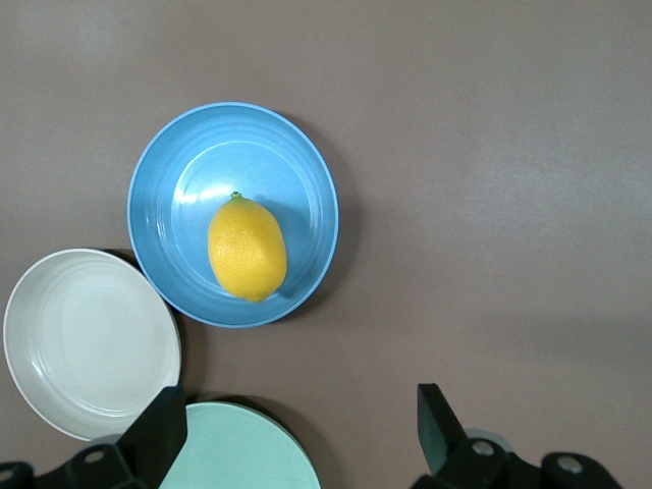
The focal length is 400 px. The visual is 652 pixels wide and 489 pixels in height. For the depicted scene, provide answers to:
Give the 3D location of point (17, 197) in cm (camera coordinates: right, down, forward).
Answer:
(-33.0, -5.2, 41.4)

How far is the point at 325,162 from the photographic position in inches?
13.79

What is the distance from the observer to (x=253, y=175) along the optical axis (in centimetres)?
35.8

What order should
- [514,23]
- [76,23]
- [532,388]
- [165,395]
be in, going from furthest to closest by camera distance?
1. [76,23]
2. [532,388]
3. [514,23]
4. [165,395]

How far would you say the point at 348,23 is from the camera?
0.334 m

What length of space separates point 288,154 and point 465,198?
0.512ft

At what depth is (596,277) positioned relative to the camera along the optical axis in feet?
1.049

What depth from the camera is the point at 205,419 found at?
0.386m

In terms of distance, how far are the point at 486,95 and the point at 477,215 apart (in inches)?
3.87

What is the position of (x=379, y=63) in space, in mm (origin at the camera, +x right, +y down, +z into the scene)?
(43, -155, 333)

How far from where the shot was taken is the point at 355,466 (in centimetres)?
37.5

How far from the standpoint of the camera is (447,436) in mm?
114

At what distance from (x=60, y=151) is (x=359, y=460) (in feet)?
1.406

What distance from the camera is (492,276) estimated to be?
334 millimetres

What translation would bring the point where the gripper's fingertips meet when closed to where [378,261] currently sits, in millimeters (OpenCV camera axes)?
(55, -46, 187)

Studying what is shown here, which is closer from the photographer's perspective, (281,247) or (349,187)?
(281,247)

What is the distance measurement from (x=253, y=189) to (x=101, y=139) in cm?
16.9

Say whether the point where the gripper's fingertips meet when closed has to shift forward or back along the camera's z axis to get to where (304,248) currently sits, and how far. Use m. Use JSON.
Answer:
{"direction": "forward", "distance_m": 0.185}

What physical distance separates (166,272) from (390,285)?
20.9 centimetres

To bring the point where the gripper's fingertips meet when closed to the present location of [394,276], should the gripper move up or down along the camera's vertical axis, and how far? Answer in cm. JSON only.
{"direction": "up", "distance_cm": 3.3}

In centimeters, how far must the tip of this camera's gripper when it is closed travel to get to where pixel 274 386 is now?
23.5

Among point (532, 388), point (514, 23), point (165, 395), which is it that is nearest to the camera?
point (165, 395)

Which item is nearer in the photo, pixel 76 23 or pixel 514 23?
pixel 514 23

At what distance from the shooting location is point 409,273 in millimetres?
347

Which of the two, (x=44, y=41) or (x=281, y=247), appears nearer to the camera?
(x=281, y=247)

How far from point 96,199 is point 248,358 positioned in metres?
0.223

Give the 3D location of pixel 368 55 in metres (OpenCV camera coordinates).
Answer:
(0.034, -0.163, 0.334)
